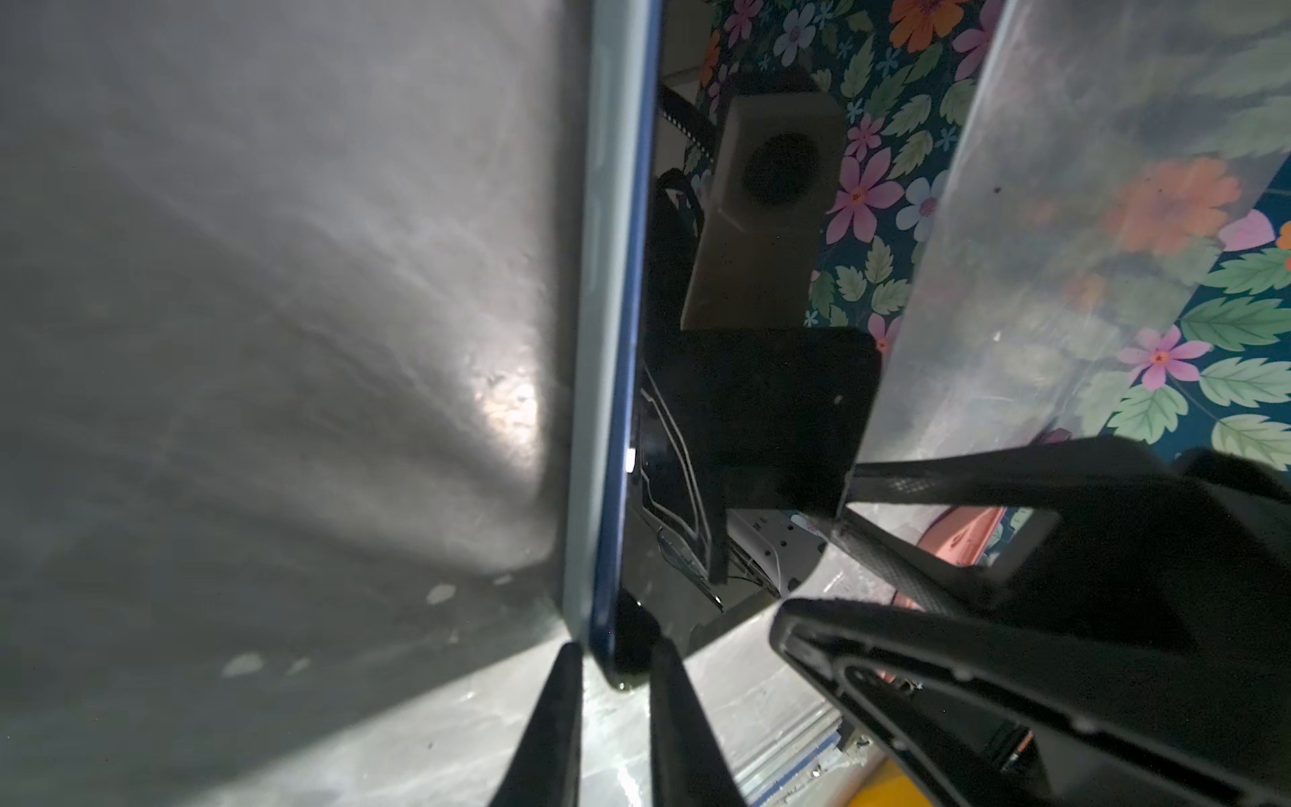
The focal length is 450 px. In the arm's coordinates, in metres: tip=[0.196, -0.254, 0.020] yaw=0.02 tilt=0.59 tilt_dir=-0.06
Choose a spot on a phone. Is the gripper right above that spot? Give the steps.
Phone: at (613, 418)
Spot straight below the gripper: (615, 668)
Offset right in the picture ≈ 0.004 m
Offset up in the picture ≈ 0.052 m
Picture right, in the arm's axes = (cos(yaw), sin(yaw)) = (cos(0.02), sin(0.02)) = (1.000, 0.020)
Picture up, in the arm's axes = (-sin(yaw), cos(yaw)) = (-0.020, 1.000)
Move = offset right * picture right + offset up * picture up = 0.004 * (1.000, 0.020) + 0.052 * (-0.020, 1.000) = (0.003, 0.052) m
New position = tip + move = (0.196, -0.254) + (0.003, 0.052) = (0.199, -0.202) m
Distance to move = sqrt(0.003^2 + 0.052^2) = 0.052 m
Lined up (within 0.02 m)? 0.052 >= 0.02, so no
